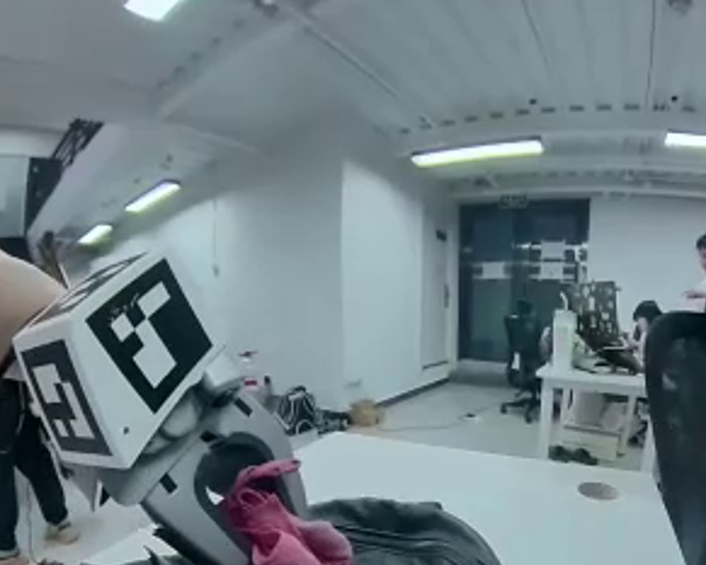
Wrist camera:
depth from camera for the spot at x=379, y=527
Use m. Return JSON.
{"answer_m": 0.29}
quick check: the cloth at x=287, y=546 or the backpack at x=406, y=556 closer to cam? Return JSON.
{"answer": "cloth"}
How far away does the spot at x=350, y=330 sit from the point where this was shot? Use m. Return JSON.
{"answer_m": 3.44}
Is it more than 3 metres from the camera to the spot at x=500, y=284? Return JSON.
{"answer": true}
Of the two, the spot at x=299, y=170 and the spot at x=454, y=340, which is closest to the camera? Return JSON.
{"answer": "spot at x=299, y=170"}
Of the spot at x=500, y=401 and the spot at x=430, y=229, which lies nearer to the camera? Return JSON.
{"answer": "spot at x=500, y=401"}
